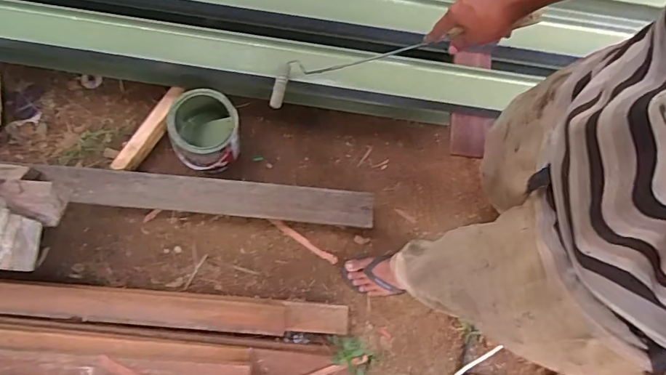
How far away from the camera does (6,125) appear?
129.5 centimetres

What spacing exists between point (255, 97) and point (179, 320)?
0.612 m

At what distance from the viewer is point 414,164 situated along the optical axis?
1348 millimetres

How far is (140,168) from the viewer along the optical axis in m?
1.307

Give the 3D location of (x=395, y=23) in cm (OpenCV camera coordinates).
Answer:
(14.8, -38.7, 108.9)

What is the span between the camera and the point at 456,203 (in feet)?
4.357

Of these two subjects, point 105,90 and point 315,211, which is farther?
point 105,90

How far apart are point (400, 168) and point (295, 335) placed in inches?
21.58

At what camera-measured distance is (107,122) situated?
1322 millimetres

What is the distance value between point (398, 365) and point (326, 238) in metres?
0.376

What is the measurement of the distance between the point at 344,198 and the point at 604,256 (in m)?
0.841

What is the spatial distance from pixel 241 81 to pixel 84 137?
19.64 inches

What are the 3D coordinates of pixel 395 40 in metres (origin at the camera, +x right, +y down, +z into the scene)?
(0.151, -0.354, 1.109)

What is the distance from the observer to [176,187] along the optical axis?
3.893 feet

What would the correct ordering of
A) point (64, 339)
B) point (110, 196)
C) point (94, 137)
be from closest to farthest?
point (64, 339) < point (110, 196) < point (94, 137)

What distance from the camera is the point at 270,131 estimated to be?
4.400 ft

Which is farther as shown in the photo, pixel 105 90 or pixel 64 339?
pixel 105 90

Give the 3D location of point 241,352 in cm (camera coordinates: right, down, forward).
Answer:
(-20.2, 36.5, 102.4)

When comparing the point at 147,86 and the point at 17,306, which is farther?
the point at 147,86

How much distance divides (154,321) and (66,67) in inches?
28.93

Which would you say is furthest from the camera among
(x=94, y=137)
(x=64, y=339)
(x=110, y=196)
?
(x=94, y=137)

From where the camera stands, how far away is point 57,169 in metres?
1.184

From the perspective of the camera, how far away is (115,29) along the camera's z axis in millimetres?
1064
